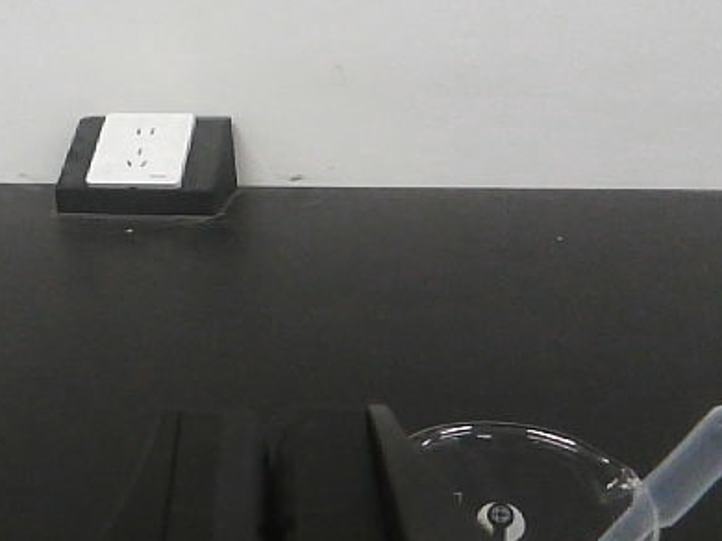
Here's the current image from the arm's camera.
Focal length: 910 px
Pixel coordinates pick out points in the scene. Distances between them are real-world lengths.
How distant is the spot at <99, 41> from the spot at <363, 501>? Answer in a sentence.

A string stretched from the spot at <363, 501> to the spot at <99, 41> would measure 78.2 centimetres.

Which lies at the greater depth: the spot at <621, 484> or the spot at <513, 130>? Answer in a sentence.

Of the spot at <621, 484> and the spot at <513, 130>, the one farther from the camera is the spot at <513, 130>.

What distance is the spot at <363, 501> from the camera at? Answer in a sentence.

From where the picture was taken, the spot at <363, 501> is about 9.8 centimetres away.

